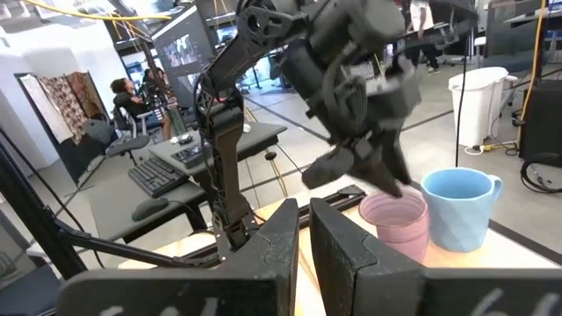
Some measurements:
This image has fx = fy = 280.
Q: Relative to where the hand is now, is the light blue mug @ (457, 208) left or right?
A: The answer is right.
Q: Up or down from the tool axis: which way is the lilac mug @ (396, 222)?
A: In the gripper's frame, pointing straight at the lilac mug @ (396, 222) requires the gripper to move down.
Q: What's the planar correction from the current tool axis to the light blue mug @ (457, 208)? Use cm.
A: Go 22.6 cm to the right and 13.5 cm down.
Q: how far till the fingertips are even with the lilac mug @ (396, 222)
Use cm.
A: 22.9 cm along the approach axis.
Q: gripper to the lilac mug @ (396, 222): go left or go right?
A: My answer: right.
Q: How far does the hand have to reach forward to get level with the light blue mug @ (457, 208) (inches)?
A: Something like 9.1 in.
